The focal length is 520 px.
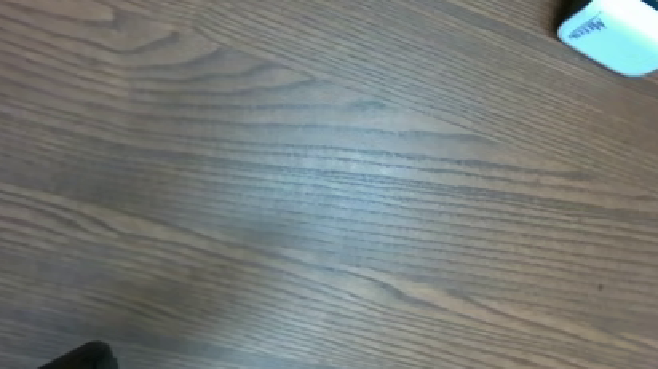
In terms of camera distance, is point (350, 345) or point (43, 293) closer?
point (43, 293)

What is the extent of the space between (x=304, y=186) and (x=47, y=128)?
162mm

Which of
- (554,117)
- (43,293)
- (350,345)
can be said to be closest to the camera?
(43,293)

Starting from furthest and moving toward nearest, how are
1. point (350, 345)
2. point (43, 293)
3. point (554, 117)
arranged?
point (554, 117) > point (350, 345) > point (43, 293)

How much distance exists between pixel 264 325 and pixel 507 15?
298mm

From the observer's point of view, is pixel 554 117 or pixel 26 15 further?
pixel 554 117

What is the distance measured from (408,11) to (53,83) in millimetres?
242

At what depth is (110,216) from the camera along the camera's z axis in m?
0.34

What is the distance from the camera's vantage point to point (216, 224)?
355 millimetres

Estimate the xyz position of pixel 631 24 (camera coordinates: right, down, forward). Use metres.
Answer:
(0.221, -0.117, 0.355)

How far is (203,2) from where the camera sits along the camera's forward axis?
358mm

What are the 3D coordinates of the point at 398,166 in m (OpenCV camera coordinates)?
(0.052, -0.013, 0.380)

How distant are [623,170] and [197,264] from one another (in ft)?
1.14

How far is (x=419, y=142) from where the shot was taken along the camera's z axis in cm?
38.3

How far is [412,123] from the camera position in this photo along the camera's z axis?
1.254ft

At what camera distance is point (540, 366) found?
1.303 feet

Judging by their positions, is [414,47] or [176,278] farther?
[414,47]

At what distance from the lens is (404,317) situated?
37.7 cm

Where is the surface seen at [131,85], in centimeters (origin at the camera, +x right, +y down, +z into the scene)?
(-12.5, -6.3, 34.8)

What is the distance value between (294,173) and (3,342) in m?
0.20

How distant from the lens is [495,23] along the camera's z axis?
0.40 metres

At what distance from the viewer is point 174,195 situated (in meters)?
0.35

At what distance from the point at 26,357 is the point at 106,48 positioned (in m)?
0.20
